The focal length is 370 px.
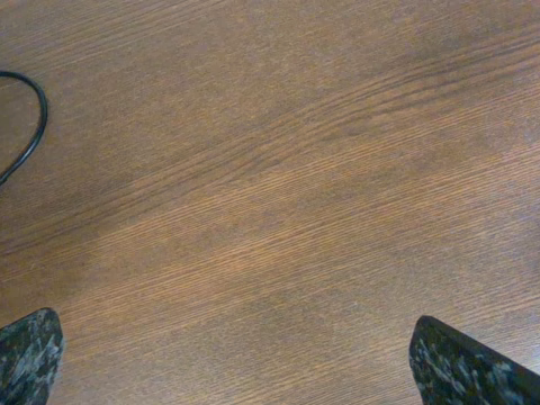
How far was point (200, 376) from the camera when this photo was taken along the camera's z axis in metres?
0.284

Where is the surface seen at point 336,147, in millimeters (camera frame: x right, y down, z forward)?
(56, -46, 316)

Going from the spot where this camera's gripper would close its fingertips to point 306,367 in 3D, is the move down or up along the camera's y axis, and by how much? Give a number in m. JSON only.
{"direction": "down", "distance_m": 0.092}

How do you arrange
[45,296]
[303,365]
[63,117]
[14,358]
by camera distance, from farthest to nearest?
1. [63,117]
2. [45,296]
3. [303,365]
4. [14,358]

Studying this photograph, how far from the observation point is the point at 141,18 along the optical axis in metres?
0.358

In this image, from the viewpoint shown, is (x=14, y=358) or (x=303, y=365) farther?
(x=303, y=365)

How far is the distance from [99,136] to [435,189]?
0.300 meters

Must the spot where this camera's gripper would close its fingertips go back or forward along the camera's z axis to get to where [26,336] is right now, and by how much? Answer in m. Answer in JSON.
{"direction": "back", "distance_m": 0.020}

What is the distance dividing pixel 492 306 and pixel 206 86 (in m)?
0.297

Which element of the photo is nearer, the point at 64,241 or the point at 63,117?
the point at 64,241

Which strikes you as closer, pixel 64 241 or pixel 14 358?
pixel 14 358

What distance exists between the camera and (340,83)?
1.076 feet

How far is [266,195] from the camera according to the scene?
0.311 meters

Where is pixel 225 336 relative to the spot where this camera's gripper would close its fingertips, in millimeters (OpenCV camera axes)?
(-28, 73, 194)

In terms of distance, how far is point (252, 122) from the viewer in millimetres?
326

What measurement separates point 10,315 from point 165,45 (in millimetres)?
286

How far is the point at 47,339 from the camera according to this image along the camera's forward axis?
8.4 centimetres

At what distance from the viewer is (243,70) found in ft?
1.108

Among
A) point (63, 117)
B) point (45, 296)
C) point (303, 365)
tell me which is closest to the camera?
point (303, 365)

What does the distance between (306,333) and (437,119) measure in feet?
0.677

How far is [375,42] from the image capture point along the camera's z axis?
0.334 metres

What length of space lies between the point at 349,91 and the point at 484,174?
129 mm

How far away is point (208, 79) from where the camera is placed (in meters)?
0.338

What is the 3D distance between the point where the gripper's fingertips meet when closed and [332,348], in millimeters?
211

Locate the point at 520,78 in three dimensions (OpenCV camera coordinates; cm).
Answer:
(20.8, -10.4, 31.8)

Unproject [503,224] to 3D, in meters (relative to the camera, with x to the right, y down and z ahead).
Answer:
(0.180, 0.017, 0.294)

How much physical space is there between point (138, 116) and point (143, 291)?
16.1 cm
